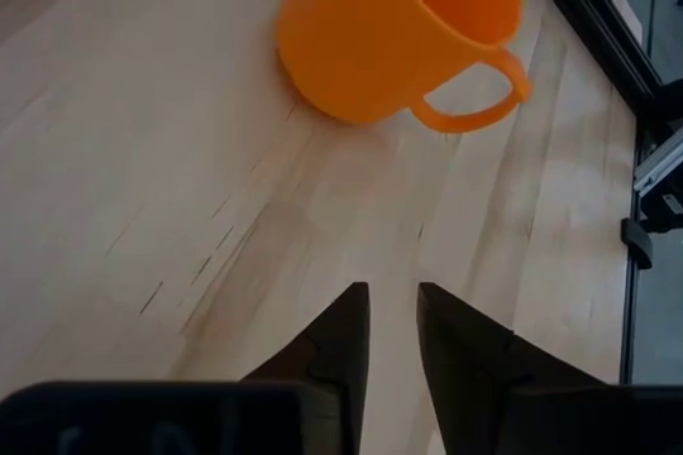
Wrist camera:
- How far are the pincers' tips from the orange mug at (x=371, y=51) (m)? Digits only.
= 0.111
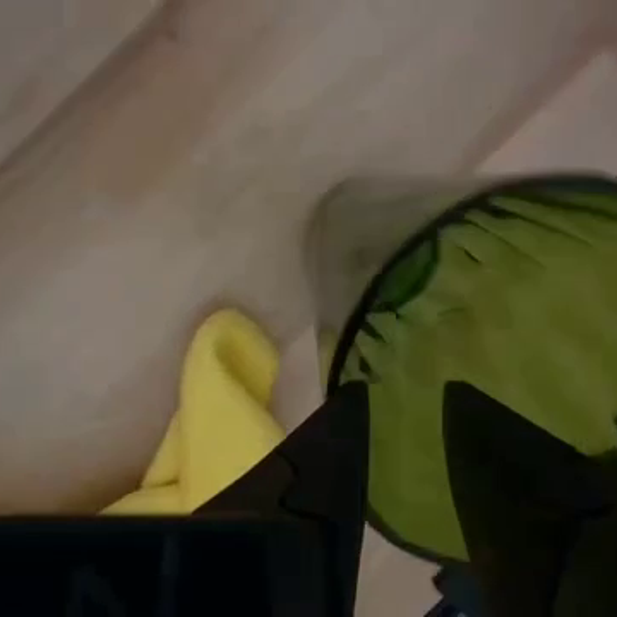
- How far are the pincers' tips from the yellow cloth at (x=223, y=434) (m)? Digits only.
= 0.154
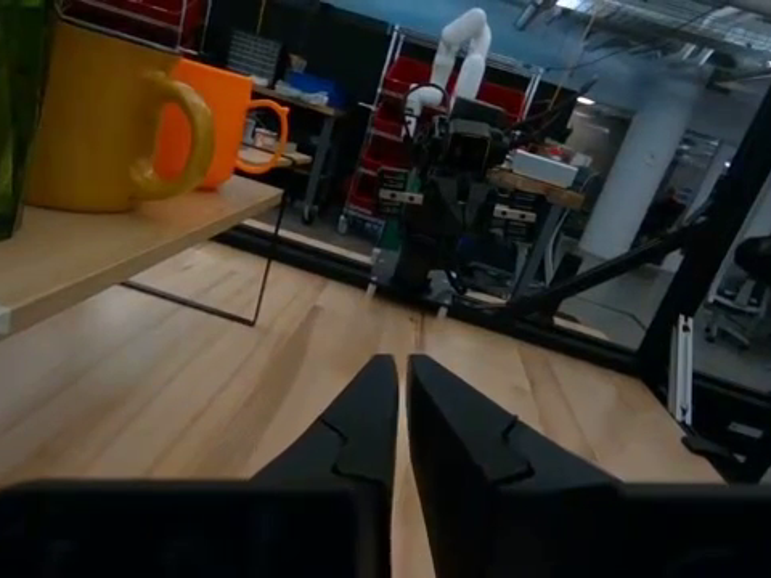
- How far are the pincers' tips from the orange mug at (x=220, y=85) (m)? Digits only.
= 0.335
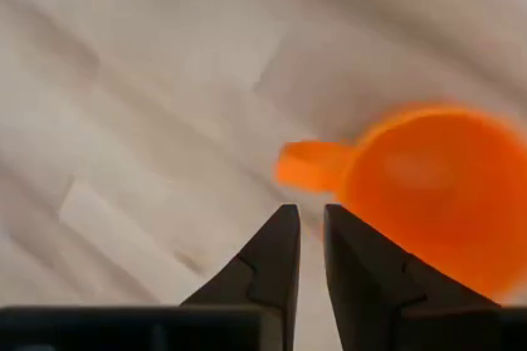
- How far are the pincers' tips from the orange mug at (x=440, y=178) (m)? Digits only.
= 0.168
